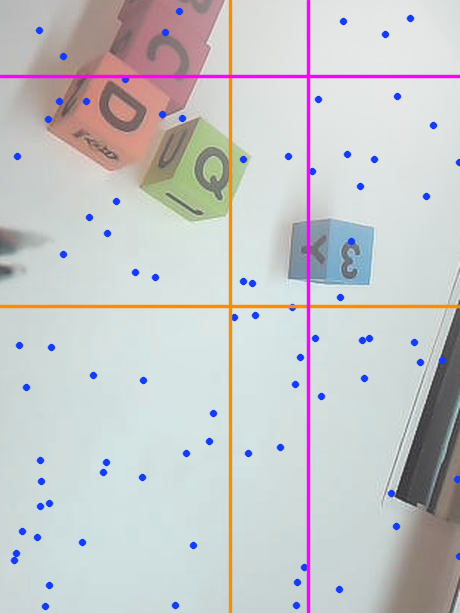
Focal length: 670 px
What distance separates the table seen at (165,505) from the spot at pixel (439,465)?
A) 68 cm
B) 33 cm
B
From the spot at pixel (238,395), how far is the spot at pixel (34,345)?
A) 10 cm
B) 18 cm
B
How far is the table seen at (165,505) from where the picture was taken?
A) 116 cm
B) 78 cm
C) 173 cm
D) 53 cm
D
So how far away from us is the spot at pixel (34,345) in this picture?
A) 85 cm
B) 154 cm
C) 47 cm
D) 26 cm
C
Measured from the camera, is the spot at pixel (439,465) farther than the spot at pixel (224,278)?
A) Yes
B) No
A
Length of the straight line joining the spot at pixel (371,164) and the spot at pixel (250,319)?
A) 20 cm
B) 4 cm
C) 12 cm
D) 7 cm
A
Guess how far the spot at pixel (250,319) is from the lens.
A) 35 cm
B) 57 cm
B
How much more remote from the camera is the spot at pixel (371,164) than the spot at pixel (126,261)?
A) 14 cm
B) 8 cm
A
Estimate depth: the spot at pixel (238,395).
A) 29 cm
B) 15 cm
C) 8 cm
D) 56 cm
D
